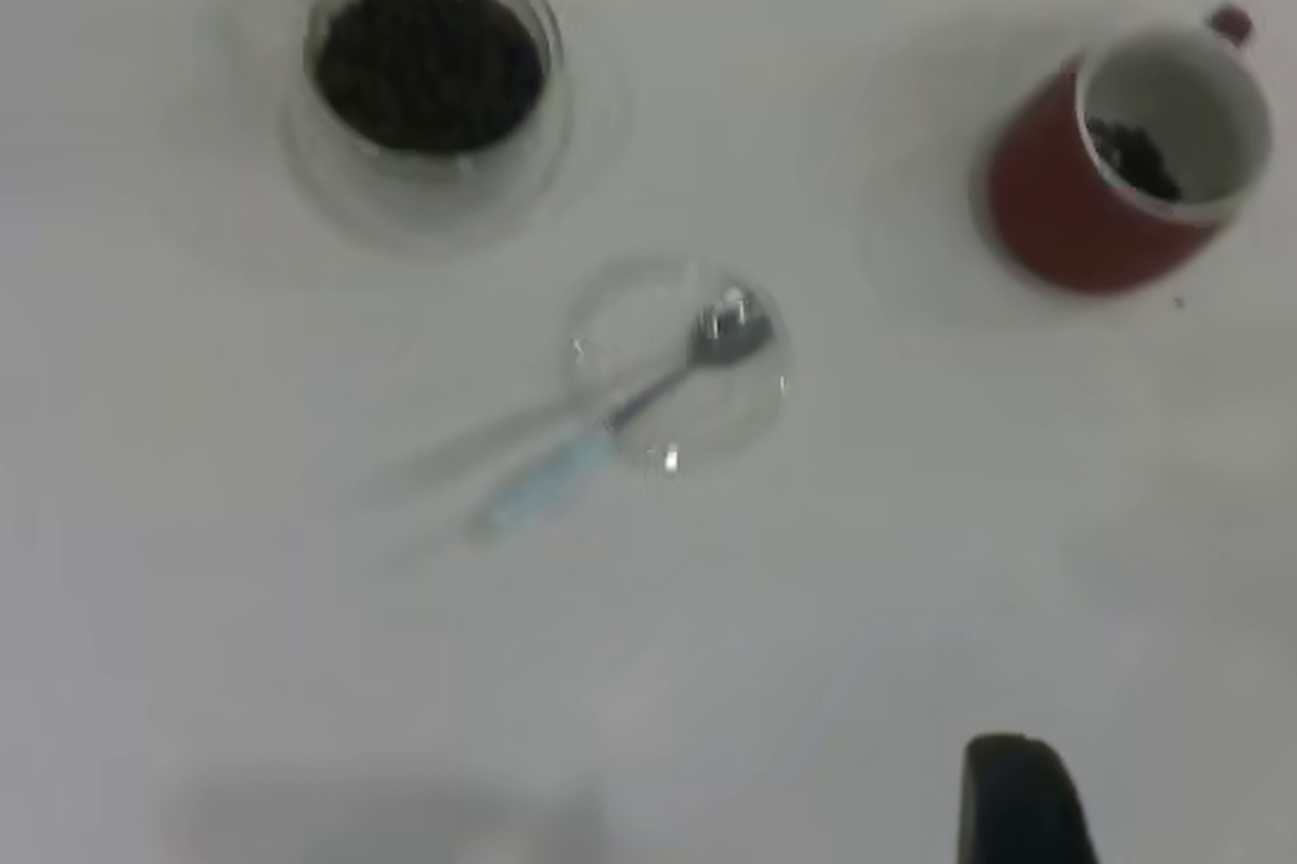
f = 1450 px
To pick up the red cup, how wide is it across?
4.3in.
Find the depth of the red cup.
21.1in.
